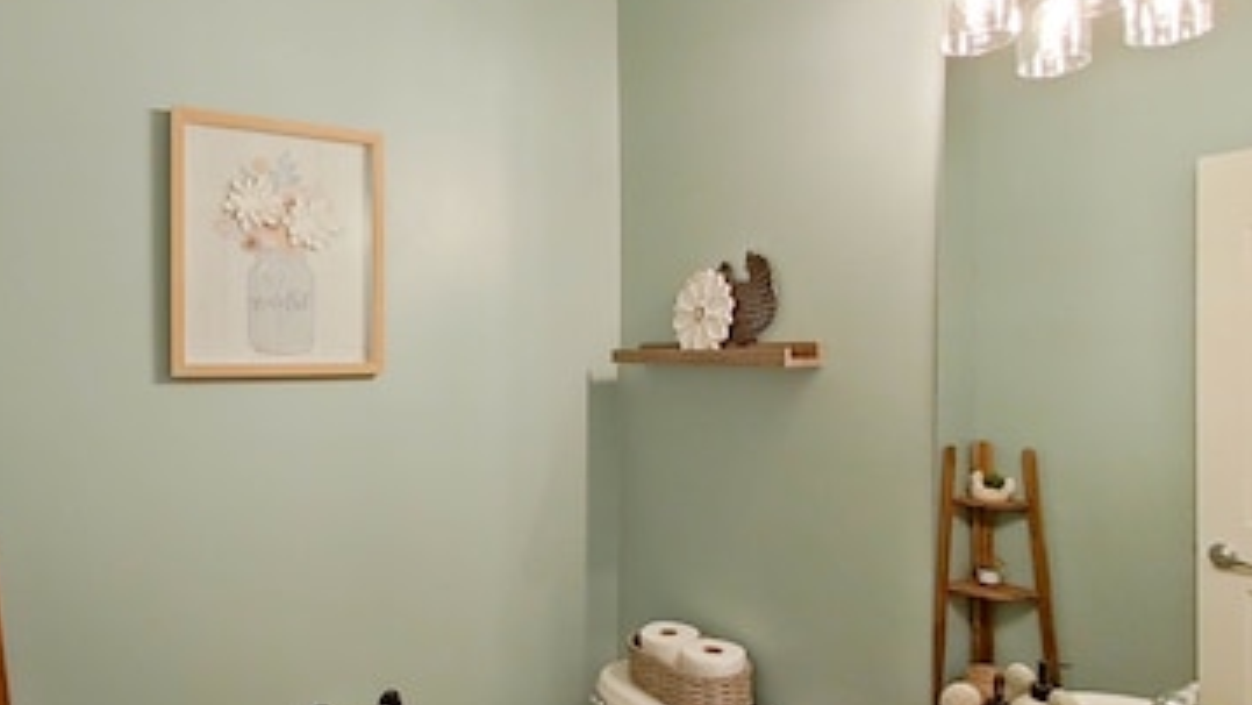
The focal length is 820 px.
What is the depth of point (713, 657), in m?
1.661
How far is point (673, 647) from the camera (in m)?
1.762
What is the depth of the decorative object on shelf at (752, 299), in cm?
167.8
